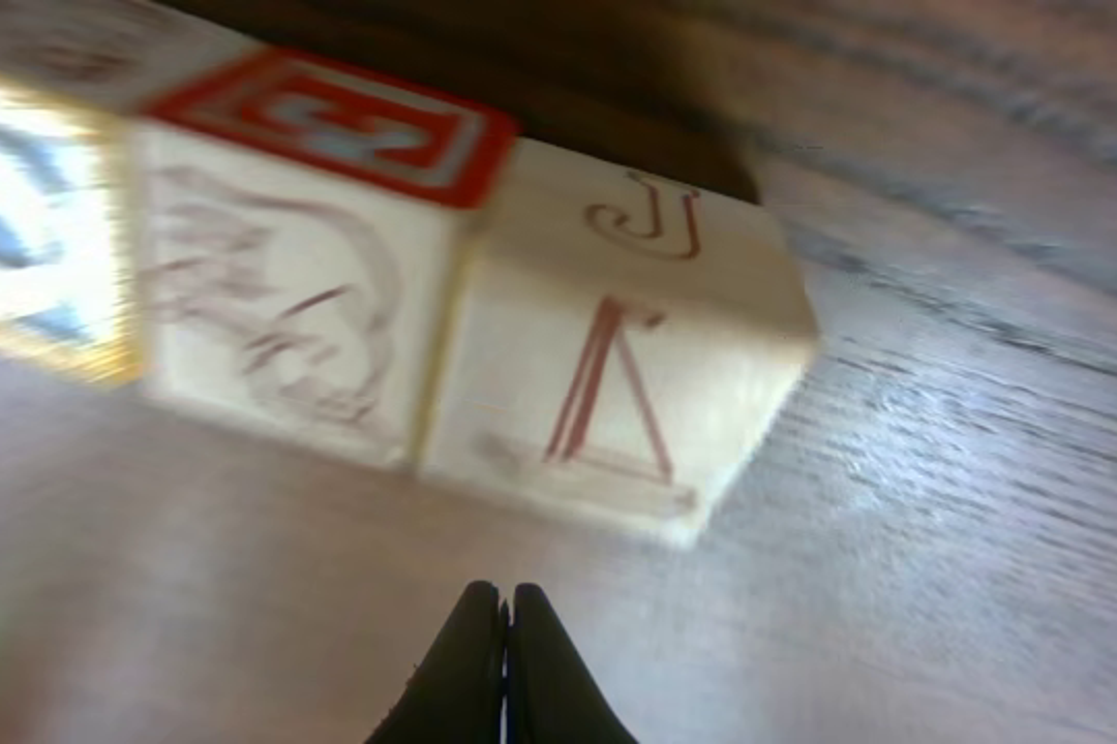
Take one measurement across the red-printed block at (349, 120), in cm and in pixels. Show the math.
True span ≈ 2.8 cm
Endpoints: (206, 78), (497, 165)
Span in the image = √((497 − 206)² + (165 − 78)²) = 304 px
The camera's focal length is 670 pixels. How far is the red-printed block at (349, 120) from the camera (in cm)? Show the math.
Distance from the camera = focal length × true span / span in the image = 670 × 2.8 / 304 = 6.2 cm
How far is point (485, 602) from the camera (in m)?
0.085
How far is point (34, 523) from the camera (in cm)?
14.0
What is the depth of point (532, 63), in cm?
7.2
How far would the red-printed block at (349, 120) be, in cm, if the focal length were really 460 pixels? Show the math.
Distance from the camera = focal length × true span / span in the image = 460 × 2.8 / 304 = 4.2 cm
